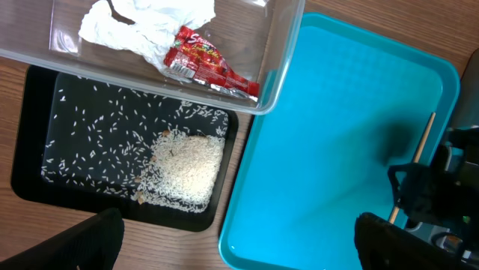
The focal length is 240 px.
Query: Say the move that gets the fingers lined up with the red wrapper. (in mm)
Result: left: 60 mm / up: 19 mm
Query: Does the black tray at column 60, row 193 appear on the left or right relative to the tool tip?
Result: left
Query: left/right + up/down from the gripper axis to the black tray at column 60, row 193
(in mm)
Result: left: 262 mm / down: 159 mm
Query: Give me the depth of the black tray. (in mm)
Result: 352 mm
